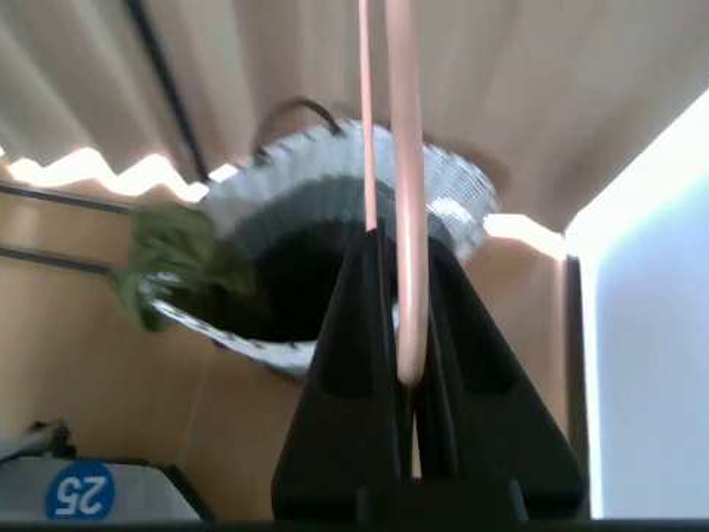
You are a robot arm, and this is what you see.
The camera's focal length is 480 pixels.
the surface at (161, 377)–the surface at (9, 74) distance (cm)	68.7
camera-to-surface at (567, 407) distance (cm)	104.3
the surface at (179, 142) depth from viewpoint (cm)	108.1
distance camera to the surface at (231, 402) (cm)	104.7
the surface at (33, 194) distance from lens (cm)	120.4
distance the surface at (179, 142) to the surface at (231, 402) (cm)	58.8
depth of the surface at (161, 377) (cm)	106.3
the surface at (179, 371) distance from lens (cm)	106.8
